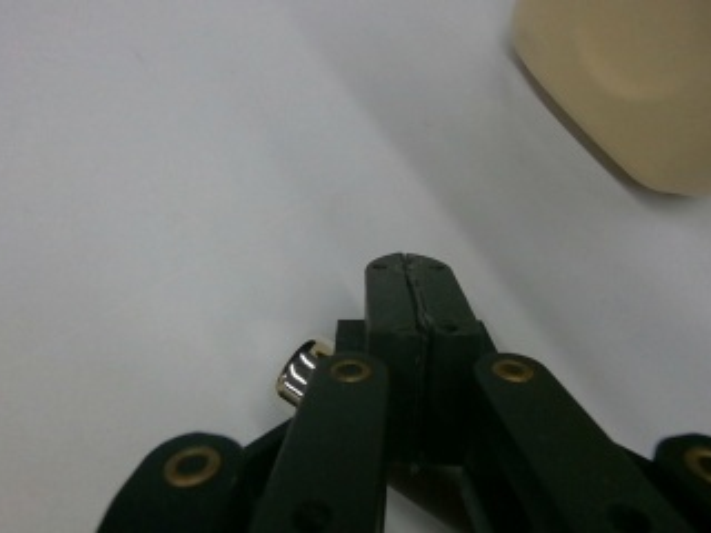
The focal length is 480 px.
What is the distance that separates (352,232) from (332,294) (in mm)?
18

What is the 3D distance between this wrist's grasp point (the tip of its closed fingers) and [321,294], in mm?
24

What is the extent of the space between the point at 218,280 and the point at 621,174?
4.69 inches

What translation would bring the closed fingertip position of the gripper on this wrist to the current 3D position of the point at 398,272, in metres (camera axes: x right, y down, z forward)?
(-0.002, -0.005, -0.019)

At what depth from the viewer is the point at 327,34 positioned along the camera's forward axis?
6.10 inches

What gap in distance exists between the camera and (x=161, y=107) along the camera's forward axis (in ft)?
0.47

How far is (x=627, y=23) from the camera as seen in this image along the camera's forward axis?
10.8cm

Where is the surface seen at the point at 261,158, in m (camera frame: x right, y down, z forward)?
(-0.027, -0.031, 0.139)

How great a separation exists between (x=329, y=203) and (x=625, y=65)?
0.265ft

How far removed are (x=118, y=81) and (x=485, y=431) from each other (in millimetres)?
144

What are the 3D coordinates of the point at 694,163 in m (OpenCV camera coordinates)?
(0.083, -0.025, 0.116)

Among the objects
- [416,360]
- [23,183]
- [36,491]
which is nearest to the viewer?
[416,360]

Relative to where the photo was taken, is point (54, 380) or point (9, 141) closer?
point (54, 380)

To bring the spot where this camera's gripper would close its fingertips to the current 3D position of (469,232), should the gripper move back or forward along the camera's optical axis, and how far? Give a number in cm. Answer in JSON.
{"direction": "forward", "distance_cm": 2.1}

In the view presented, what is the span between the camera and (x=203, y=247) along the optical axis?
12.9 cm

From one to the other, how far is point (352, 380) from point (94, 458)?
0.08 metres

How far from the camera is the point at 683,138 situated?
11.3cm

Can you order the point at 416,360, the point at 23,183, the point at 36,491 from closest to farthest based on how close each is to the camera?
the point at 416,360 < the point at 36,491 < the point at 23,183

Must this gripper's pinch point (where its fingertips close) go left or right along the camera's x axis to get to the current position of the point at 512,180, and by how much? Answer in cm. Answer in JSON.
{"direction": "right", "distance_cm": 3.5}

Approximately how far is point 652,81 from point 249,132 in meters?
0.10

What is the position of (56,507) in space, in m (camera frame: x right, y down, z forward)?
(-0.066, 0.054, 0.108)

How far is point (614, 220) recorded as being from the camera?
0.446ft

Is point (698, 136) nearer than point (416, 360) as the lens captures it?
No

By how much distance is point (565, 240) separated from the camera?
0.437 ft

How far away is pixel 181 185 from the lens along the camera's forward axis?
135 millimetres

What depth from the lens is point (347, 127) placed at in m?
0.14

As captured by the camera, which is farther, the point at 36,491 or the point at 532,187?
the point at 532,187
